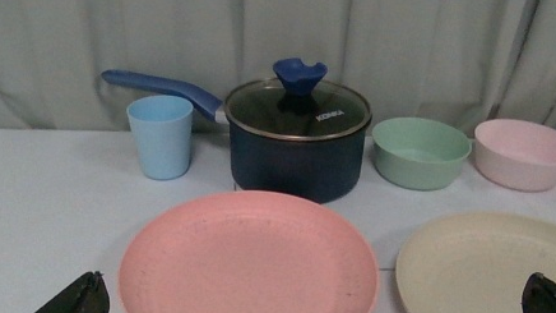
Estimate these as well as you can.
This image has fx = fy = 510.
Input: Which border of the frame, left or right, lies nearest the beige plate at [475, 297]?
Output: right
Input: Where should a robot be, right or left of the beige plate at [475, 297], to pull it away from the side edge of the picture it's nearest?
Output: left
